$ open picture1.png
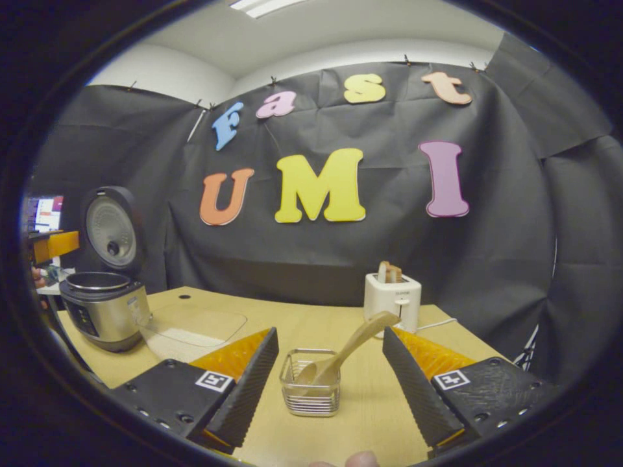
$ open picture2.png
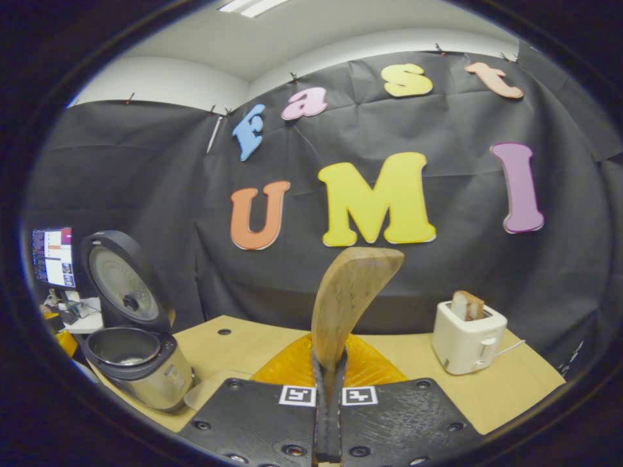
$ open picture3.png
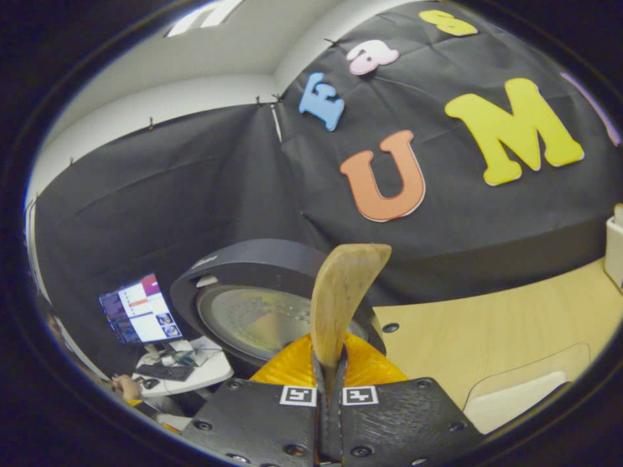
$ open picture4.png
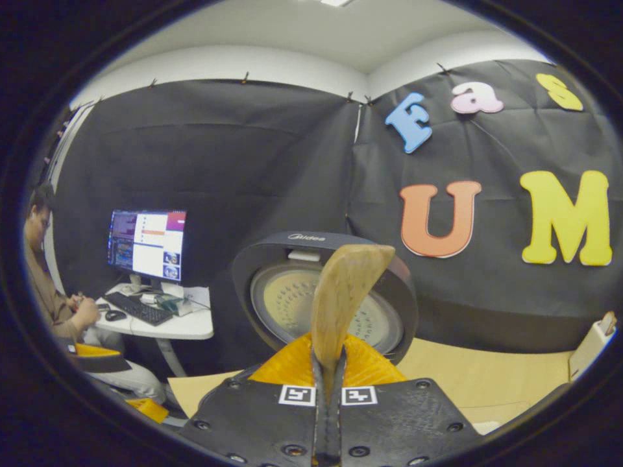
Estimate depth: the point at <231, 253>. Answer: 101.8 centimetres
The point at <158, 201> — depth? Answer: 99.3 centimetres
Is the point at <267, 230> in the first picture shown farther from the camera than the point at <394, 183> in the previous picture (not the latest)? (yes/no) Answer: yes
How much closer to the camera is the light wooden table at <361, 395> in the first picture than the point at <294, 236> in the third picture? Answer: 82.4 centimetres
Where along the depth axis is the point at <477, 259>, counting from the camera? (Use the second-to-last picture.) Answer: 51.2 centimetres
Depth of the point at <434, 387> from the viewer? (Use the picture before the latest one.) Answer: 5.3 centimetres
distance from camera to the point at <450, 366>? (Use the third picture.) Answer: 28.4 centimetres
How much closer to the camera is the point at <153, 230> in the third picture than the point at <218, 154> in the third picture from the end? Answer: 25.2 centimetres
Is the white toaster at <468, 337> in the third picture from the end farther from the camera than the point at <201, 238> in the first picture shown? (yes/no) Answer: no
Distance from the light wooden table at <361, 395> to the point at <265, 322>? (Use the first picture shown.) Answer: 41.6 centimetres
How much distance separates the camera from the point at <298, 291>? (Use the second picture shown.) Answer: 74.9 centimetres
